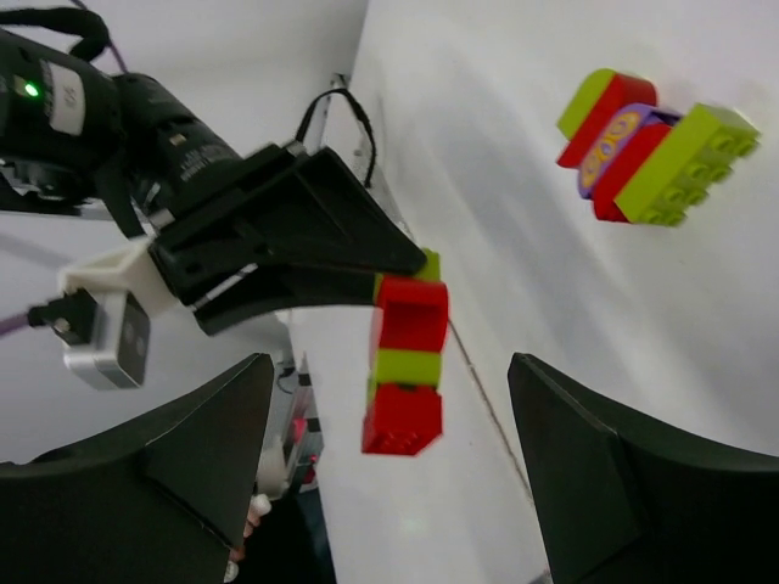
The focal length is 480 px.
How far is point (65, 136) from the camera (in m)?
0.22
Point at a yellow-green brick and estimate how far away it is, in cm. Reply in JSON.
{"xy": [696, 155], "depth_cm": 23.2}
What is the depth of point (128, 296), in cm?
23.3
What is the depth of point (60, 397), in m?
1.30
